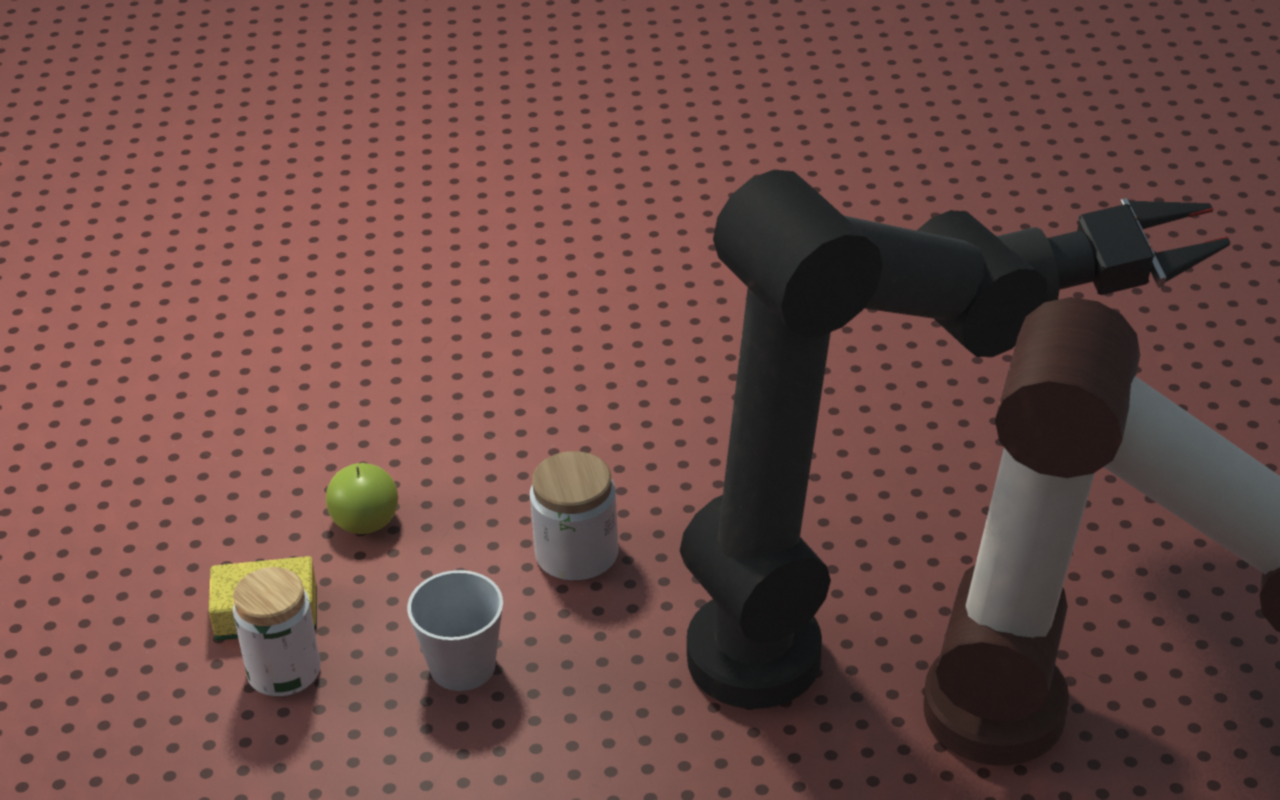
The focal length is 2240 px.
How do the jar at x=574, y=516 and point x=809, y=277 compare, which is closer to the camera? Answer: point x=809, y=277
Give the depth of the cup at x=452, y=618 relative to the camera. Answer: 2.08 meters
how far is it point x=1103, y=201 to the cup at x=452, y=618 Answer: 0.98 meters
How far off is the jar at x=574, y=516 from point x=167, y=139? Answer: 0.94 meters
From the camera's viewpoint, is point x=167, y=139 closer in than point x=959, y=291? Answer: no
Please report the distance between the lens and point x=479, y=762. Answer: 1.99 meters
Guess how far point x=1103, y=201 is from the lens. Answer: 2.59 meters
What's the distance to point x=973, y=435 from the camera position? Answer: 2.30 meters
